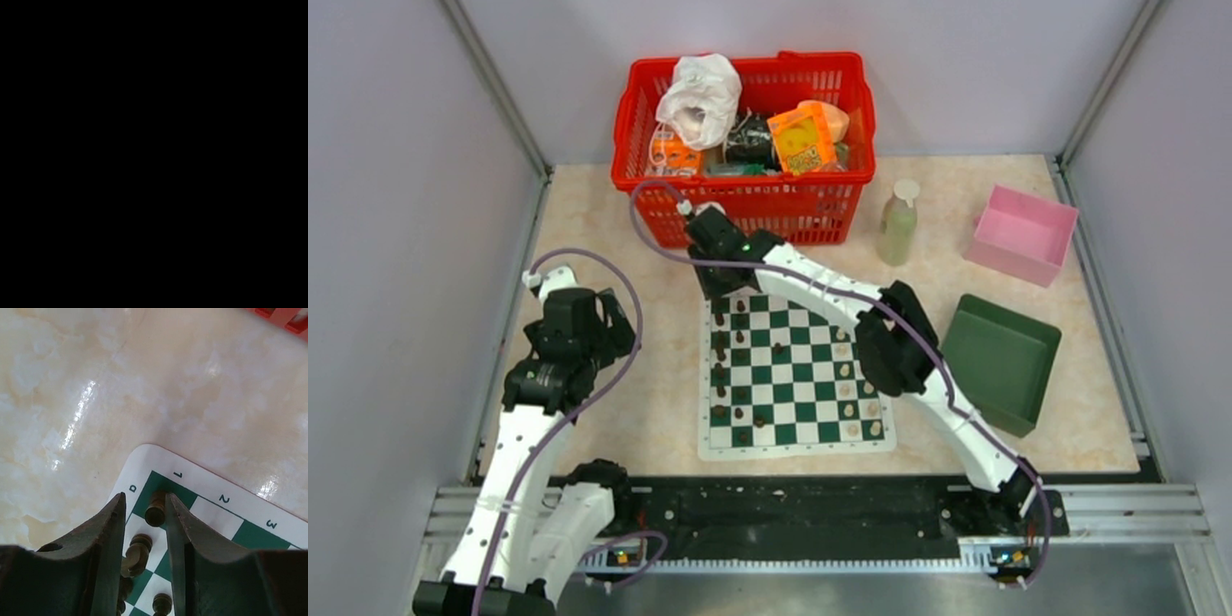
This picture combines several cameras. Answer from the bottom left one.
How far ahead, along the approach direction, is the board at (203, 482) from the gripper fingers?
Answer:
0.024 m
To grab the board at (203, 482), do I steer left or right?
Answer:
Right
